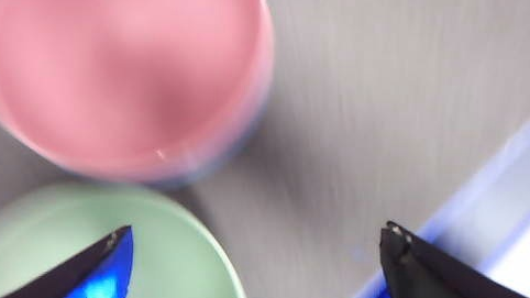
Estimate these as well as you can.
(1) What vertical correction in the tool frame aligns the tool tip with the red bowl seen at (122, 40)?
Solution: 19 mm up.
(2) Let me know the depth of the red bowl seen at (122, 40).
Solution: About 324 mm from the camera.
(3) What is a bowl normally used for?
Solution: A bowl is normally used for holding or serving food.
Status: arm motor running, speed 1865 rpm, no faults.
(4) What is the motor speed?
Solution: The motor speed is 1865 rpm.
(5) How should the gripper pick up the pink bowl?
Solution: Grip it gently by the rim.
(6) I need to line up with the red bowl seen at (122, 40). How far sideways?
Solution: Roughly 88 mm to the left for the red bowl seen at (122, 40).
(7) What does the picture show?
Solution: A blurry close-up shows a pink bowl and a pale green bowl-like item on a greyish surface, with dark gripper fingers at the bottom and a blue and white object at the right.
